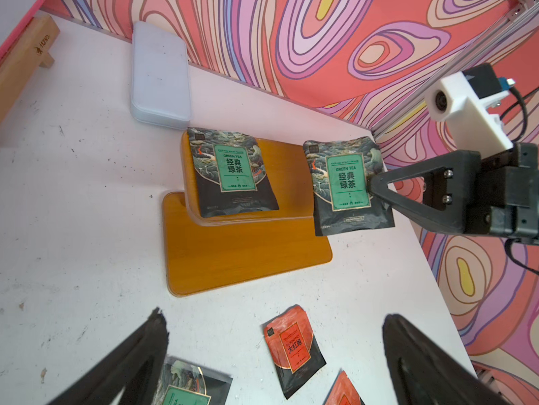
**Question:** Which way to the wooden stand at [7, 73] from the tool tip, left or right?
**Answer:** left

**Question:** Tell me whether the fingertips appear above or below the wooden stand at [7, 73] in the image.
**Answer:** below

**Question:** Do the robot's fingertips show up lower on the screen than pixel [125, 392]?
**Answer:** no

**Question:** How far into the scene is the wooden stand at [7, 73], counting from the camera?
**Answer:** 23.5 centimeters

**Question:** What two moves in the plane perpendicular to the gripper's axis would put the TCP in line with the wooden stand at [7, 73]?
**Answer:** 27.9 centimeters to the left and 9.1 centimeters up

